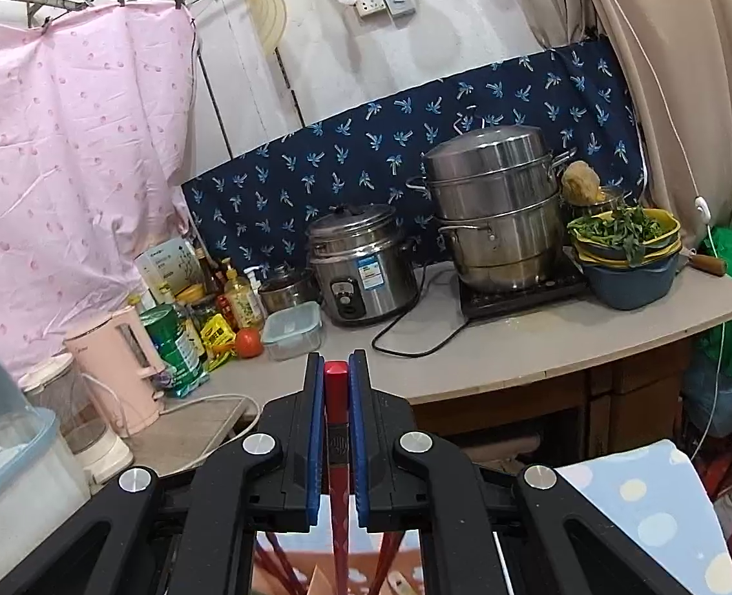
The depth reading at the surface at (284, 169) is 1.16 meters.
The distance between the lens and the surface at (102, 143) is 0.90 meters.
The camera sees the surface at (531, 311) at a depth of 0.81 meters.
